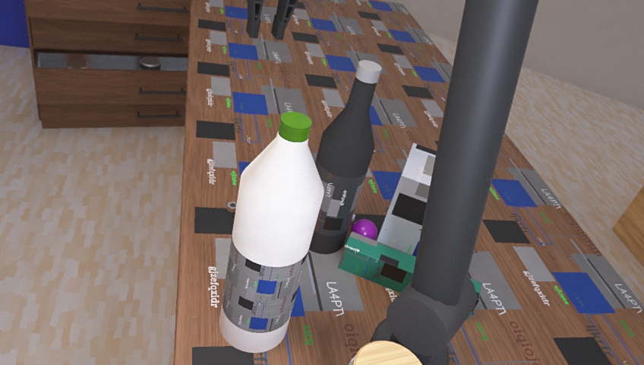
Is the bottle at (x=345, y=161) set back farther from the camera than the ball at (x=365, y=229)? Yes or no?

No

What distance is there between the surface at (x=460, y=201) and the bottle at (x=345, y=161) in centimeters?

Close to 22.7 cm.

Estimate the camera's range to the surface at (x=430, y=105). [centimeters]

130.8 cm.

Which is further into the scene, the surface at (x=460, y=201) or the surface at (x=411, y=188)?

Farther: the surface at (x=411, y=188)

